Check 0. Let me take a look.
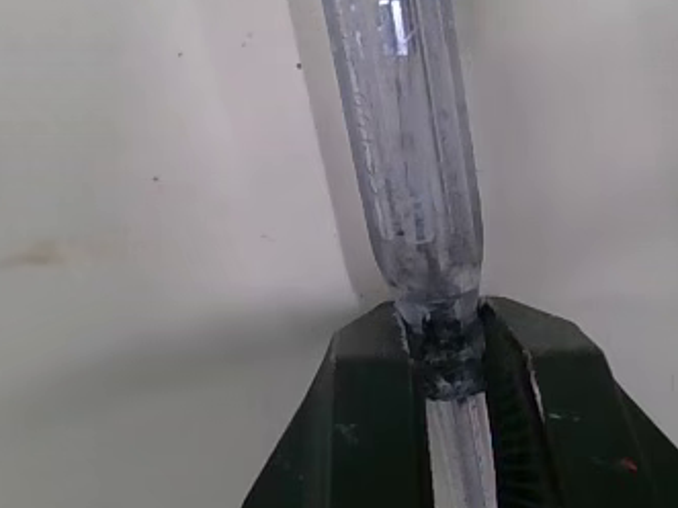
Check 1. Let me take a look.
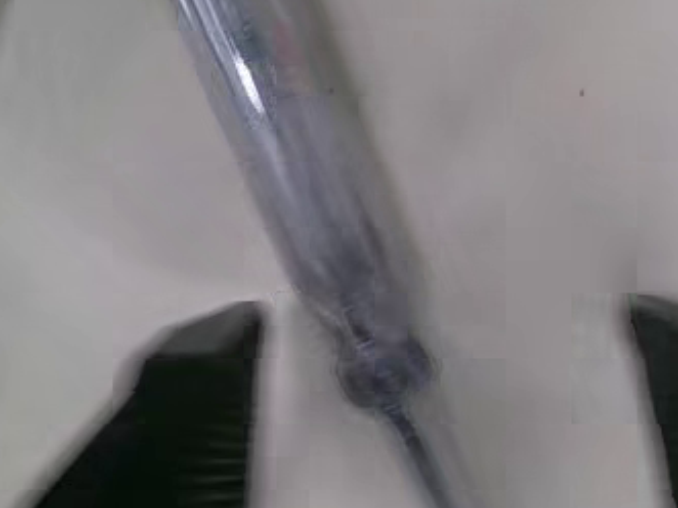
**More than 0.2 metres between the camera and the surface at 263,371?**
No

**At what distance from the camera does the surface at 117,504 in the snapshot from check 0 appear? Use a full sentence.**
The surface at 117,504 in the snapshot from check 0 has a depth from the camera of 0.103 metres.

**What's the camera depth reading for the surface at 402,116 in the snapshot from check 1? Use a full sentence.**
The estimated depth of the surface at 402,116 in the snapshot from check 1 from the camera is 0.095 metres.

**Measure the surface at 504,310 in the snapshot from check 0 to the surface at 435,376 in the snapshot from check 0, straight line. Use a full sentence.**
The surface at 435,376 in the snapshot from check 0 lies at a distance from the surface at 504,310 in the snapshot from check 0 of about 0.012 metres.

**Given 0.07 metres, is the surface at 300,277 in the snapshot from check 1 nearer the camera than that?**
No

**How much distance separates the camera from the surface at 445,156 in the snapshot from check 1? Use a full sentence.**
The surface at 445,156 in the snapshot from check 1 appears at a camera distance of 0.095 metres.

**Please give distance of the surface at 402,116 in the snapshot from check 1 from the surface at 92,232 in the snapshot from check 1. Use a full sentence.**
distance from the surface at 402,116 in the snapshot from check 1 to the surface at 92,232 in the snapshot from check 1 is roughly 0.042 metres

